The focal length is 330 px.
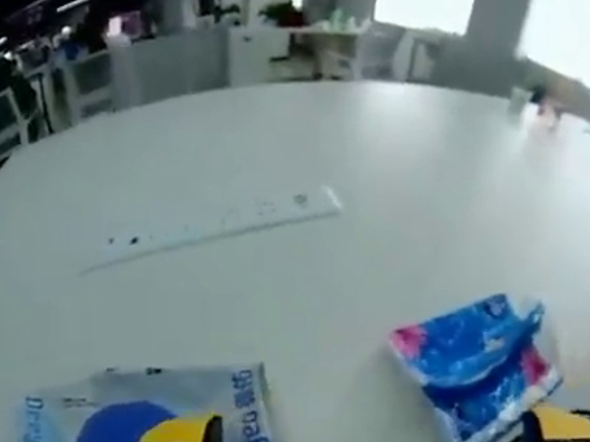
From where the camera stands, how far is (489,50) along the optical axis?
2.15m

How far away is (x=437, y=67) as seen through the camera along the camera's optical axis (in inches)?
108.19

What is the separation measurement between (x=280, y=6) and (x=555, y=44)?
2.49m

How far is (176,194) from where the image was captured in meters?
0.41

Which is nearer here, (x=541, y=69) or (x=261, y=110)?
(x=261, y=110)

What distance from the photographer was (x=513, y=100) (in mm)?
910

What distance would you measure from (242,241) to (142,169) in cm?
25.6

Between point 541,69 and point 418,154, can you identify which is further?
point 541,69

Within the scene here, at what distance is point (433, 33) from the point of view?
2.71 m

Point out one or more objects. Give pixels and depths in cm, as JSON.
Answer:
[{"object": "blue patterned packet", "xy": [475, 369], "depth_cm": 18.4}, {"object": "grey-and-blue pouch", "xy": [120, 433], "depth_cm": 16.6}, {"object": "white power strip", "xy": [215, 225], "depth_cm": 35.6}, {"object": "white counter", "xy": [455, 191], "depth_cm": 41.9}]

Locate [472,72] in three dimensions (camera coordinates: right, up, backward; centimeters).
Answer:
(144.4, 138.2, -237.7)

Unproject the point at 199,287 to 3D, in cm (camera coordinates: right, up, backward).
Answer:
(-8.8, -5.7, -28.6)

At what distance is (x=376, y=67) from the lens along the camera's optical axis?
255.9 centimetres

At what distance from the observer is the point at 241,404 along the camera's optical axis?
0.615ft

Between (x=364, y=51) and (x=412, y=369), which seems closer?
(x=412, y=369)

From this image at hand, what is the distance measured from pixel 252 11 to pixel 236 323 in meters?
5.40

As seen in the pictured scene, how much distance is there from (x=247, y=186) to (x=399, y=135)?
309 millimetres

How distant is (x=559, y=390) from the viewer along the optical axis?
7.14 inches
